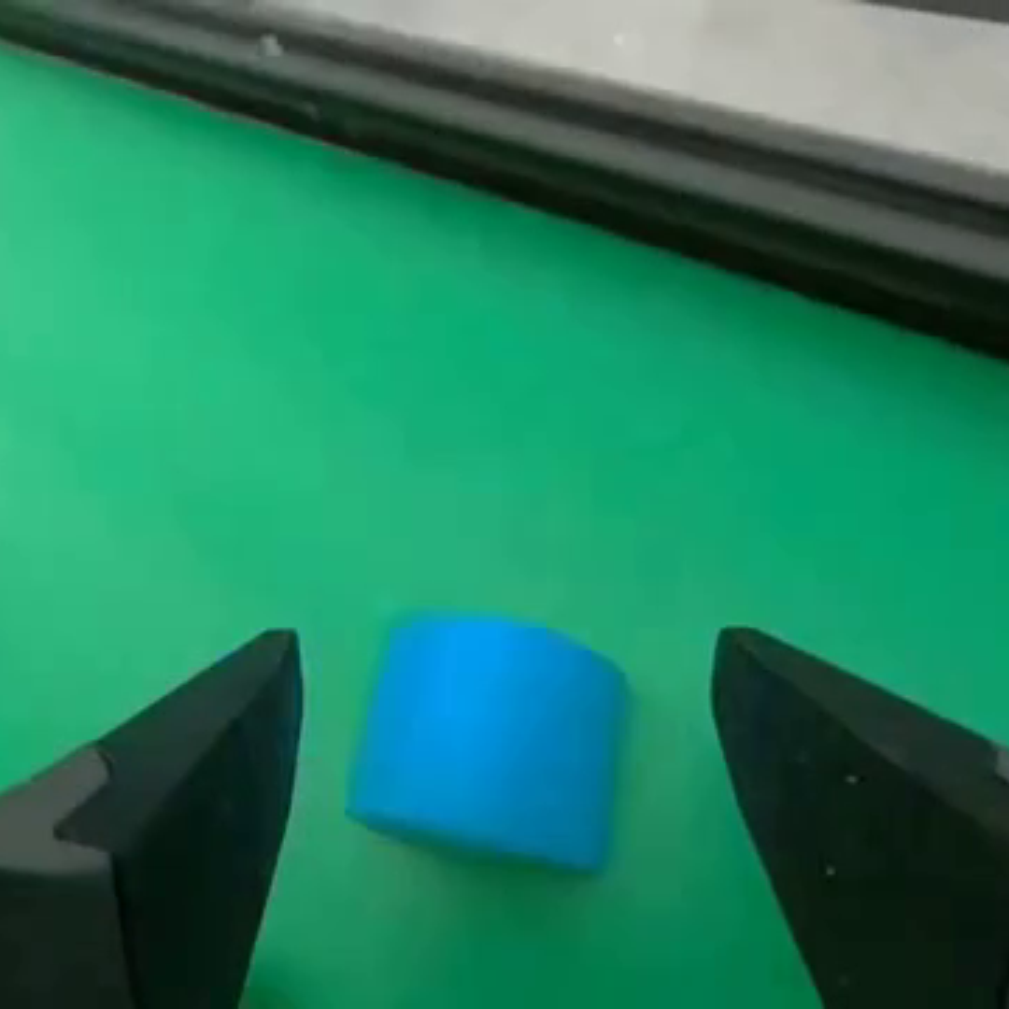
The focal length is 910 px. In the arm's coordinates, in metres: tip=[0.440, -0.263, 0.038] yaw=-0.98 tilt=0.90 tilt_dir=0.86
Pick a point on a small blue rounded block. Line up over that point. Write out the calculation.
Small blue rounded block: pixel (489, 735)
Where the gripper would land: (523, 691)
Gap right in the picture: about -0.005 m
Gap up in the picture: about -0.005 m
Picture right, in the arm's axes = (cos(yaw), sin(yaw)) = (cos(-0.98), sin(-0.98)) = (0.557, -0.830)
Picture up, in the arm's axes = (-sin(yaw), cos(yaw)) = (0.830, 0.557)
Move = gap right * picture right + gap up * picture up = -0.005 * (0.557, -0.830) + (-0.005) * (0.830, 0.557) = (-0.007, 0.001) m
Target = tip + move = (0.440, -0.263) + (-0.007, 0.001) = (0.433, -0.262) m
Distance to move = sqrt((-0.007)^2 + 0.001^2) = 0.007 m
Lined up already (within 0.02 m)? 0.007 < 0.02, so yes
